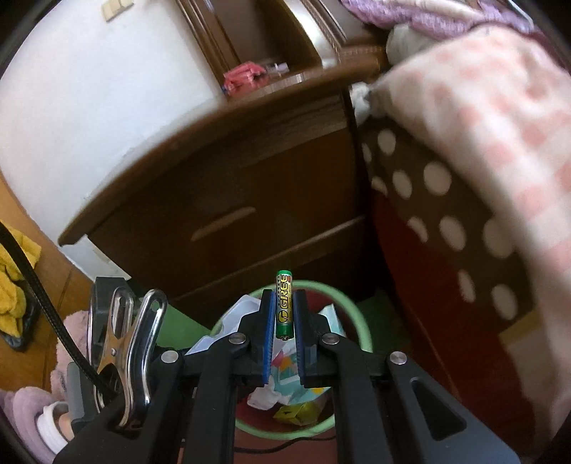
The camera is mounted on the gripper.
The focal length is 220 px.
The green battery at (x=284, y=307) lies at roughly 0.114 m from the camera.
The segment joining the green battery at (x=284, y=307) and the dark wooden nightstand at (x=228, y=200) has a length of 0.174 m.
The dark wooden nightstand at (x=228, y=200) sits 0.252 m from the camera.
